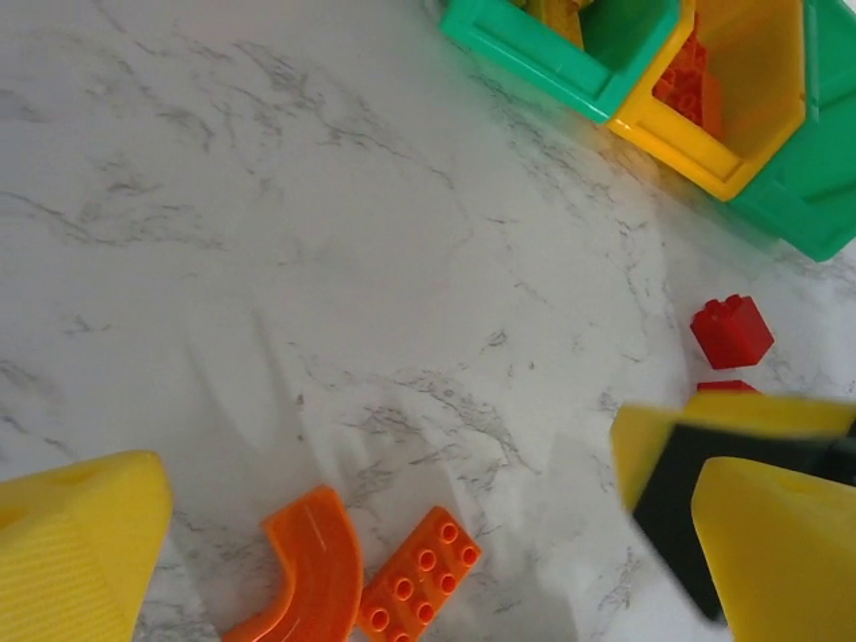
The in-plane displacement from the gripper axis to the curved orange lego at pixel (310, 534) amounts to 5.1 centimeters to the left and 11.5 centimeters down.
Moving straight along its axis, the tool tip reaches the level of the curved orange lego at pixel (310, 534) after 7.8 centimeters.
